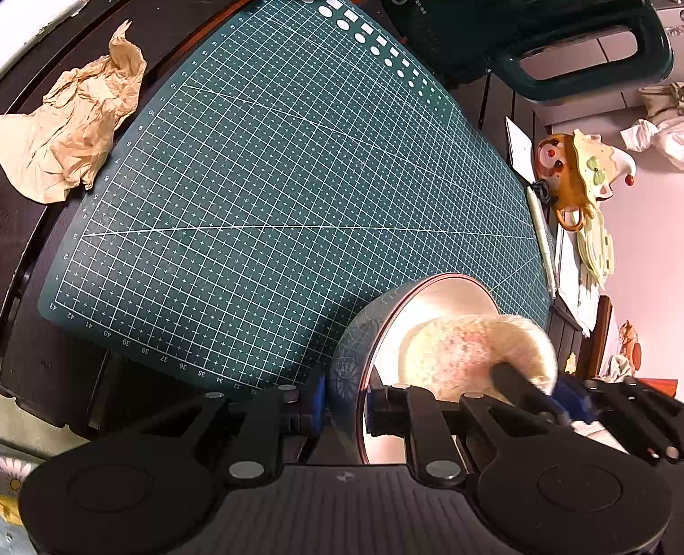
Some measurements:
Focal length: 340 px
- est. distance the surface at (615, 269) to the surface at (373, 339): 148 cm
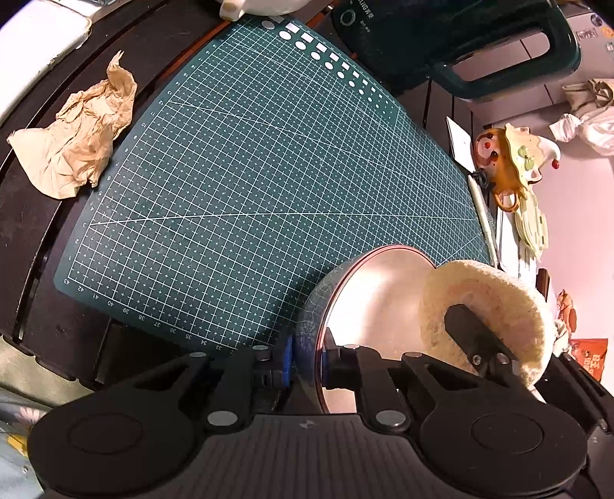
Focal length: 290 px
- est. distance the surface at (69, 314) to the surface at (202, 125): 14 cm
